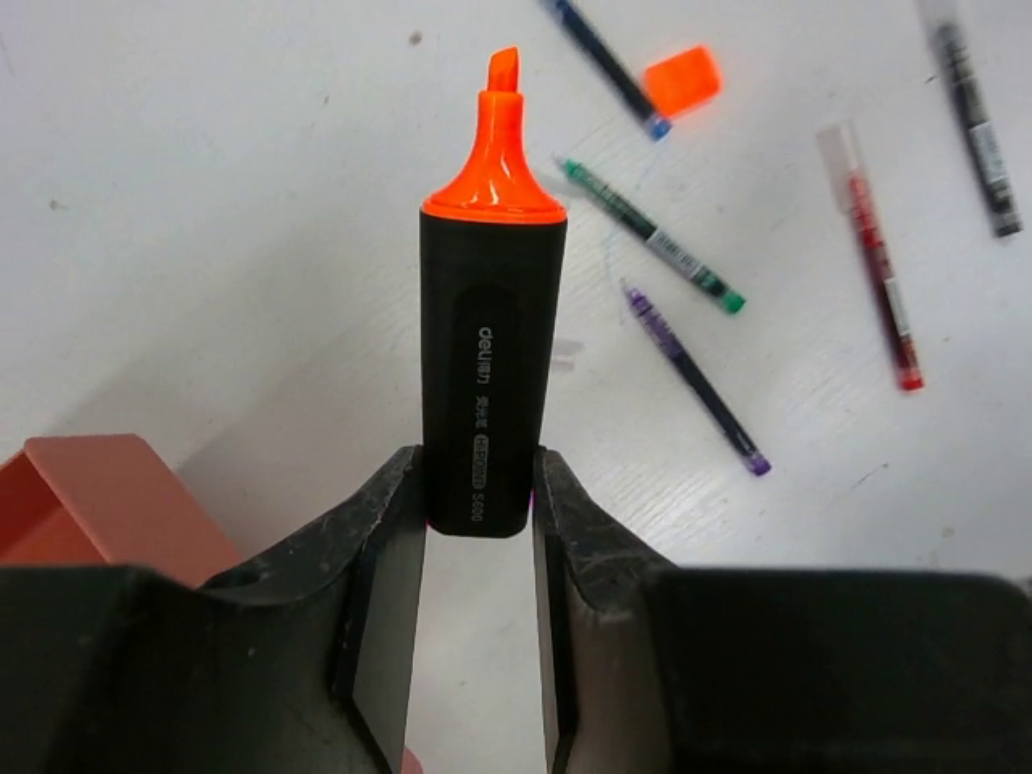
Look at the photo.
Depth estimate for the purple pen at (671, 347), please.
0.321 m
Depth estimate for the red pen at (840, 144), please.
0.325 m
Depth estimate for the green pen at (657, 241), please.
0.318 m
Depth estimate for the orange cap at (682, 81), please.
0.317 m
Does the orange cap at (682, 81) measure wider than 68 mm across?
no
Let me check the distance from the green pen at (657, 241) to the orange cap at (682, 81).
0.082 m
